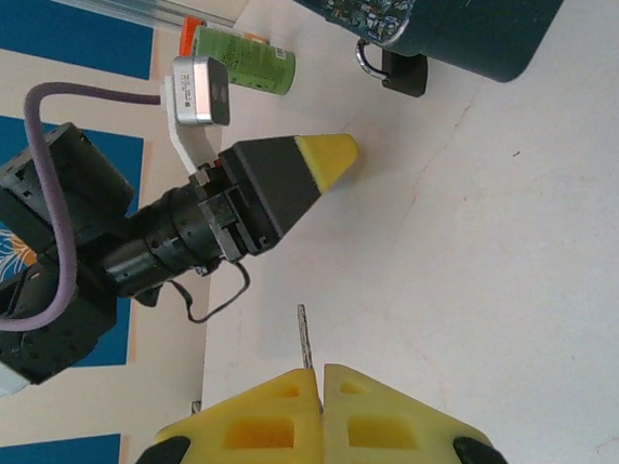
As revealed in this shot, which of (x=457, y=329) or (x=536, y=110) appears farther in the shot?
(x=457, y=329)

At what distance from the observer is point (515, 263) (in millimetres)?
199

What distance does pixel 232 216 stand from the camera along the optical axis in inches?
10.01

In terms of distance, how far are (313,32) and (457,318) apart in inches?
13.44

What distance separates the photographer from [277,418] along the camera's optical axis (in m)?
0.071

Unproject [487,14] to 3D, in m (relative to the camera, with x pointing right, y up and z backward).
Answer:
(0.079, 0.097, -0.188)

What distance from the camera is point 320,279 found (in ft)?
1.244

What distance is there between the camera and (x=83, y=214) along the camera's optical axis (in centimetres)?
26.8

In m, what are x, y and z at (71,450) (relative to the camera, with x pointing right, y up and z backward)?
(-0.410, -0.378, -0.727)

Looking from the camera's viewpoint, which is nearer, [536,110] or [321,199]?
[536,110]

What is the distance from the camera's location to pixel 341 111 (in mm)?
371

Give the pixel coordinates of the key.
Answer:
(305, 341)

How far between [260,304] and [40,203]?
0.979ft

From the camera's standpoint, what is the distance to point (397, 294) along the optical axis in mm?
278

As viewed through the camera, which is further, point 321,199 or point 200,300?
point 200,300

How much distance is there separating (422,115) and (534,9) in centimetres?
9.0

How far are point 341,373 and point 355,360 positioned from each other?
24.1cm

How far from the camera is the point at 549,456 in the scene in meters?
0.175
